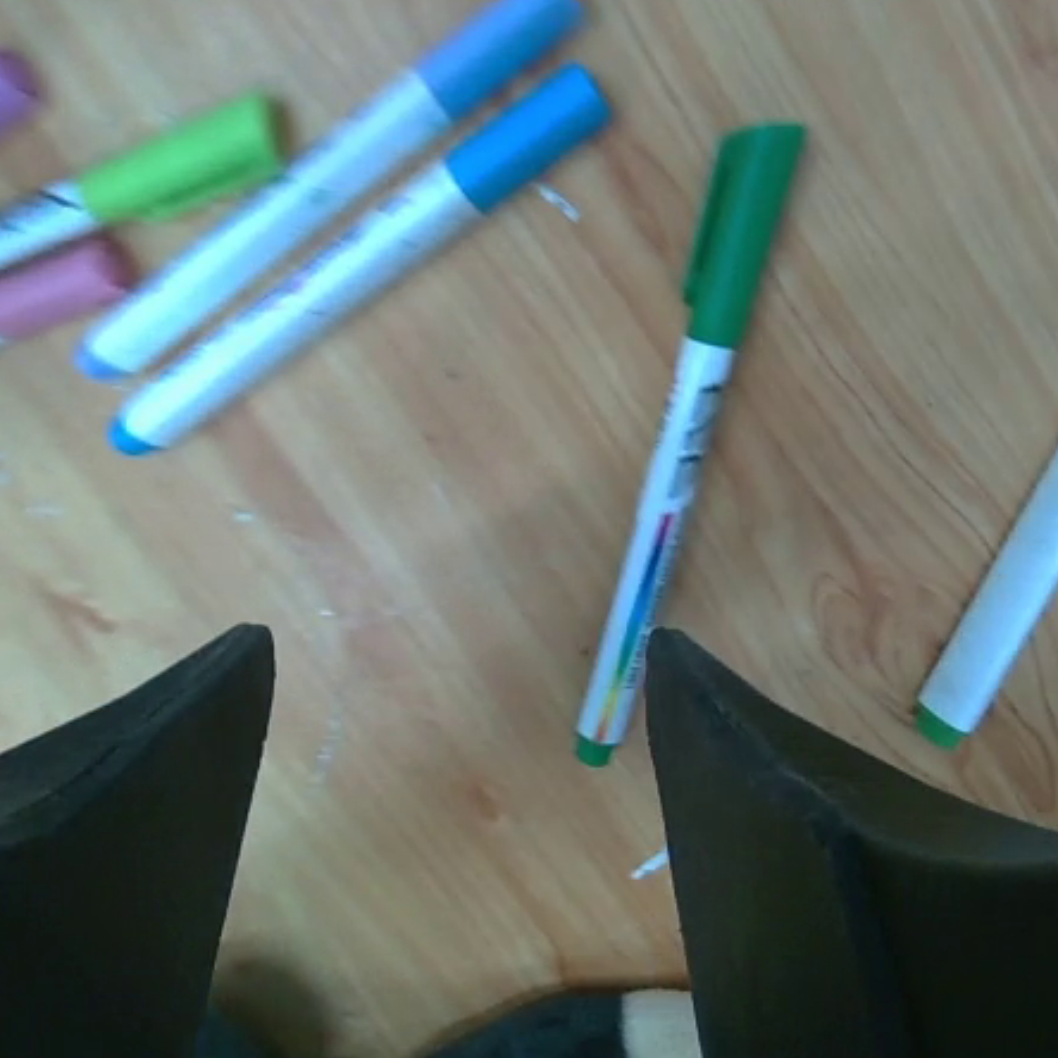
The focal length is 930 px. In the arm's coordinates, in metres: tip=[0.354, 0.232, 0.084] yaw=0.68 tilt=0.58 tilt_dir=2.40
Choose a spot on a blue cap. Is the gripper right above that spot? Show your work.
Blue cap: pixel (537, 13)
Where the gripper would land: (492, 536)
Error right in the image ≈ 0.008 m
Error up in the image ≈ 0.103 m
Image right, in the arm's axes = (cos(yaw), sin(yaw)) = (cos(0.68), sin(0.68)) = (0.778, 0.629)
Image up, in the arm's axes = (-sin(yaw), cos(yaw)) = (-0.629, 0.778)
Move = error right * image right + error up * image up = 0.008 * (0.778, 0.629) + 0.103 * (-0.629, 0.778) = (-0.059, 0.085) m
Target = tip + move = (0.354, 0.232) + (-0.059, 0.085) = (0.295, 0.317) m
Distance to move = sqrt((-0.059)^2 + 0.085^2) = 0.103 m
Lined up (within 0.02 m)? 0.103 >= 0.02, so no
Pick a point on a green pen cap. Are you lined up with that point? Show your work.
Green pen cap: pixel (220, 153)
Where the gripper would land: (492, 536)
Error right in the image ≈ -0.052 m
Error up in the image ≈ 0.079 m
Image right, in the arm's axes = (cos(yaw), sin(yaw)) = (cos(0.68), sin(0.68)) = (0.778, 0.629)
Image up, in the arm's axes = (-sin(yaw), cos(yaw)) = (-0.629, 0.778)
Move = error right * image right + error up * image up = -0.052 * (0.778, 0.629) + 0.079 * (-0.629, 0.778) = (-0.090, 0.029) m
Target = tip + move = (0.354, 0.232) + (-0.090, 0.029) = (0.264, 0.261) m
Distance to move = sqrt((-0.090)^2 + 0.029^2) = 0.095 m
Lined up (within 0.02 m)? 0.095 >= 0.02, so no
